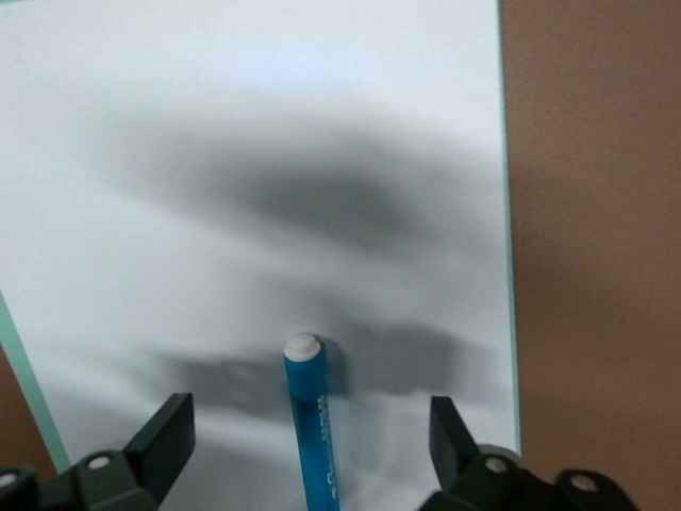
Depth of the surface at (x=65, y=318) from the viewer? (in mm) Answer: Roughly 176 millimetres.
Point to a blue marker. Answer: (x=311, y=427)
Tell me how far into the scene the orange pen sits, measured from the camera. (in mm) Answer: I can't answer that: there isn't an orange pen in the photo.
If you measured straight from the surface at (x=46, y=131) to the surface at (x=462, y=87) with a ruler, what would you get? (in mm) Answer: roughly 156 millimetres
